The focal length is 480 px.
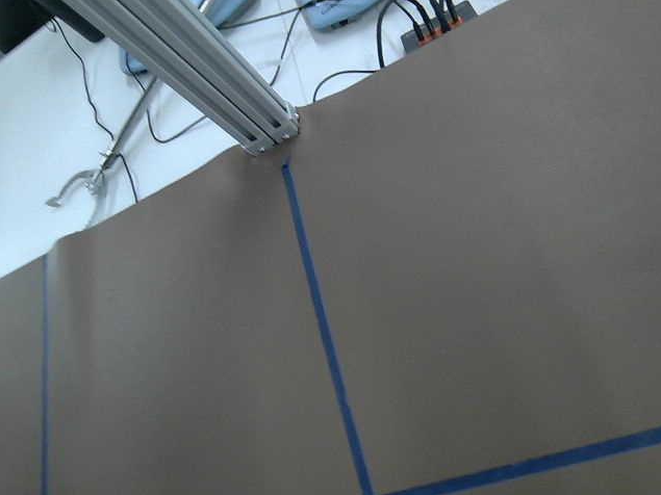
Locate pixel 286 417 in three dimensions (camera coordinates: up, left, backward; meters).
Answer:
(-0.159, 0.041, -0.450)

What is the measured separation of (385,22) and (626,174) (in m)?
0.413

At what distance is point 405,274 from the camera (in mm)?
439

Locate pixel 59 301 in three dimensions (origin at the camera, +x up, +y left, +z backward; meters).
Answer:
(-0.072, 0.361, -0.643)

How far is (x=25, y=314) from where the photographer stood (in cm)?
66.9

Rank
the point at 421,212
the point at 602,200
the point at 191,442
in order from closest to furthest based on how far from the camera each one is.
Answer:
the point at 602,200 < the point at 421,212 < the point at 191,442

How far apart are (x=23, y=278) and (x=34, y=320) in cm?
7.8

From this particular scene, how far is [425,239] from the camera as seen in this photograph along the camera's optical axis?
0.440 meters

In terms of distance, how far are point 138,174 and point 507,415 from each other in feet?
2.242

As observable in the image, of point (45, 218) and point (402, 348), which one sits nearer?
point (402, 348)

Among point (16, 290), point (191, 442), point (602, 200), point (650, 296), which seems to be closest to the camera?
point (650, 296)

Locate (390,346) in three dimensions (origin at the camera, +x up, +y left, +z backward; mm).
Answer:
(-88, -53, -426)

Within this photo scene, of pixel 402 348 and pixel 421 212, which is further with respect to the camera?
pixel 421 212

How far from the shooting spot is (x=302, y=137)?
53.4cm

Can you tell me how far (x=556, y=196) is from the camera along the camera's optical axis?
1.310 feet

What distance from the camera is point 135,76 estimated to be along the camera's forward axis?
0.881 m

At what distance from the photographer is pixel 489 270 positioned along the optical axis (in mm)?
406

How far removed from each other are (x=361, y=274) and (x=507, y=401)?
16.7 centimetres

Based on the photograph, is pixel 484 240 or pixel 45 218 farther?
pixel 45 218

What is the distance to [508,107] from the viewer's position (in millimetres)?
440

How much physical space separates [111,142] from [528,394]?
2.623ft

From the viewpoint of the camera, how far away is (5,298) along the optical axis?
700mm

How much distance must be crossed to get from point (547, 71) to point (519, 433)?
0.313 meters
